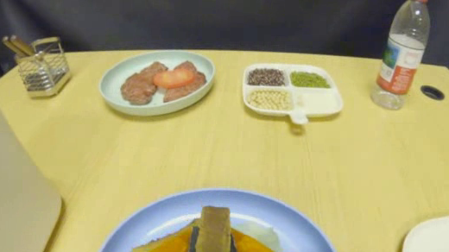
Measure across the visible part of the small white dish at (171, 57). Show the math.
Physical size: about 21.1 cm
Edge pixels: (100, 92), (214, 73)
Size in the image = sqrt((214 - 100)^2 + (92 - 73)^2) = 116 px
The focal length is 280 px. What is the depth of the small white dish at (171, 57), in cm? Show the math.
Distance from the camera = focal length * physical size / size in the image = 280 * 21.1 / 116 = 50.9 cm
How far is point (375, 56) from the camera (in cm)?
72.0
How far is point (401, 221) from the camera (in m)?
0.231
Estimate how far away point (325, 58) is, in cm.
61.2
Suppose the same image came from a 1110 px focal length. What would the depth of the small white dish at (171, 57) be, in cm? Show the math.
Distance from the camera = focal length * physical size / size in the image = 1110 * 21.1 / 116 = 201.9 cm
